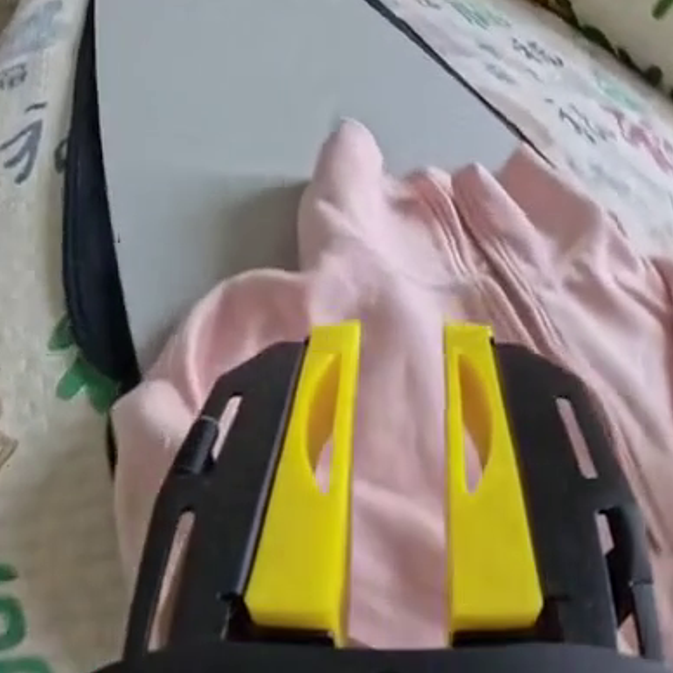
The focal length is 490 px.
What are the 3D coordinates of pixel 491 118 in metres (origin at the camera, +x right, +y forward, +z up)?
(0.239, 0.695, 0.346)

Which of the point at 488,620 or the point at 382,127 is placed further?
the point at 382,127

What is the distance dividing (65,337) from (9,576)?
178 millimetres

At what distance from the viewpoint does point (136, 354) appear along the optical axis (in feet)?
1.098

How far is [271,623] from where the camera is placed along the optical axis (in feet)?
0.214

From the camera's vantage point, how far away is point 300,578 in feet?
0.225

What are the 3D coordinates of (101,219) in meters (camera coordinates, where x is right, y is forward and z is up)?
(-0.215, 0.410, 0.103)

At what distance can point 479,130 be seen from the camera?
0.656 meters

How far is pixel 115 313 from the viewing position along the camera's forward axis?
0.361m

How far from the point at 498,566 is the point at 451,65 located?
0.953 meters

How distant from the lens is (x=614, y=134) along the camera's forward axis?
0.825 metres

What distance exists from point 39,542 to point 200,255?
0.820 ft

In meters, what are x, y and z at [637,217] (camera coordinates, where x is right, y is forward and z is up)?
(0.466, 0.649, 0.185)

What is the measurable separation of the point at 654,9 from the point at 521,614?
1.796m

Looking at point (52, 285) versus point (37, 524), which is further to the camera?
point (52, 285)

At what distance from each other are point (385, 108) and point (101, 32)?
0.451m

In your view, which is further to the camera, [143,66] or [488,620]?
[143,66]

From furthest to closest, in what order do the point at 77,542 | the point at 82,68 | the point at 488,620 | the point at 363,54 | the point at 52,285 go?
1. the point at 363,54
2. the point at 82,68
3. the point at 52,285
4. the point at 77,542
5. the point at 488,620

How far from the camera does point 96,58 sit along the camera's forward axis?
559 millimetres

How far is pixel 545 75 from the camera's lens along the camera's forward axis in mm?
929

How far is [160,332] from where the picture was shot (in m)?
0.348

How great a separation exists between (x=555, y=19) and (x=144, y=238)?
1.658 metres

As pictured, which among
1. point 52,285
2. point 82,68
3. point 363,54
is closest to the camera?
point 52,285
